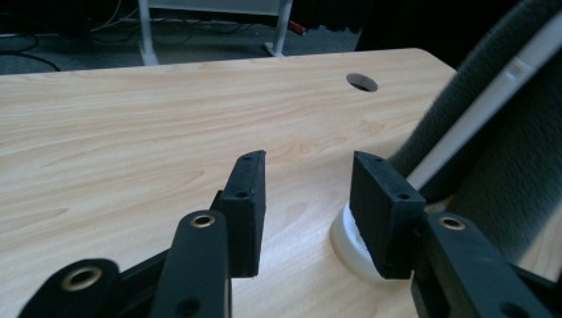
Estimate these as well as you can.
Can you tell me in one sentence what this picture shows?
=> Black gripper jaws reach over a light wood-grain table, with a round white object and a dark fuzzy item with a pale strip on the right.
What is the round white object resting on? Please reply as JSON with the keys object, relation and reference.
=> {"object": "round white object", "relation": "on", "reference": "wooden table"}
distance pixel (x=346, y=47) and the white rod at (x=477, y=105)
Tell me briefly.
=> It comes to 90.2 inches.
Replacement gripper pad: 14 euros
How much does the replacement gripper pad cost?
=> The replacement gripper pad costs 14 euros.
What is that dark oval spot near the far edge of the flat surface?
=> a hole in the tabletop
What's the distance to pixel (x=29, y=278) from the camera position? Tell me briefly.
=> I'd say 6.6 inches.
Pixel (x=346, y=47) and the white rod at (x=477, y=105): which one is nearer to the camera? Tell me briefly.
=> The white rod at (x=477, y=105).
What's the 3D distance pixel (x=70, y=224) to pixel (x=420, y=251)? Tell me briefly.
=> It comes to 8.5 inches.
